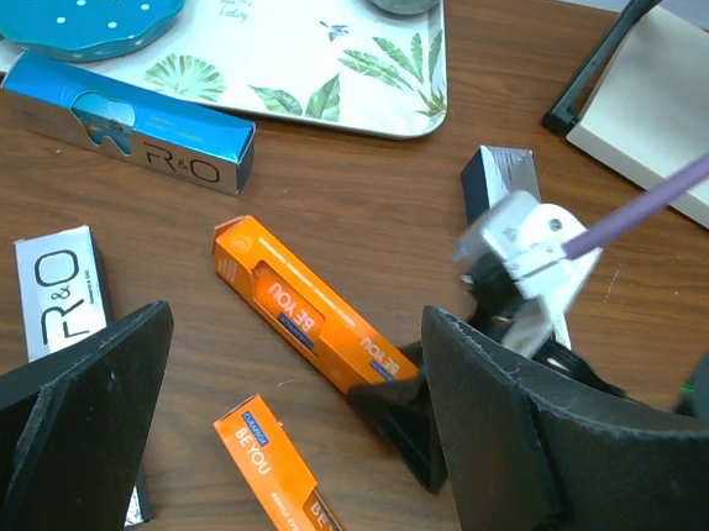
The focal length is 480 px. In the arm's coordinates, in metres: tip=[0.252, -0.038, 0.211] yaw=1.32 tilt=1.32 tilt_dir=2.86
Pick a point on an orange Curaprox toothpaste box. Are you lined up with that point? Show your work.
Orange Curaprox toothpaste box: at (351, 352)
Going straight down, the gripper lands at: (270, 410)
Error right in the picture: about 0.049 m
Error up in the picture: about 0.031 m
Picture right, in the arm's axes = (cos(yaw), sin(yaw)) = (cos(1.32), sin(1.32)) = (0.248, 0.969)
Picture up, in the arm's axes = (-sin(yaw), cos(yaw)) = (-0.969, 0.248)
Move = error right * picture right + error up * picture up = 0.049 * (0.248, 0.969) + 0.031 * (-0.969, 0.248) = (-0.018, 0.055) m
Target = tip + move = (0.252, -0.038) + (-0.018, 0.055) = (0.234, 0.017) m
Distance to move = sqrt((-0.018)^2 + 0.055^2) = 0.058 m
Lined up (within 0.02 m)? 0.058 >= 0.02, so no
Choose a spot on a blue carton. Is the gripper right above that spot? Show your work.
Blue carton: at (199, 145)
Going straight down, the gripper lands at: (270, 410)
Error right in the picture: about -0.063 m
Error up in the picture: about 0.178 m
Picture right, in the arm's axes = (cos(yaw), sin(yaw)) = (cos(1.32), sin(1.32)) = (0.248, 0.969)
Picture up, in the arm's axes = (-sin(yaw), cos(yaw)) = (-0.969, 0.248)
Move = error right * picture right + error up * picture up = -0.063 * (0.248, 0.969) + 0.178 * (-0.969, 0.248) = (-0.188, -0.017) m
Target = tip + move = (0.252, -0.038) + (-0.188, -0.017) = (0.064, -0.055) m
Distance to move = sqrt((-0.188)^2 + (-0.017)^2) = 0.189 m
Lined up (within 0.02 m)? 0.189 >= 0.02, so no
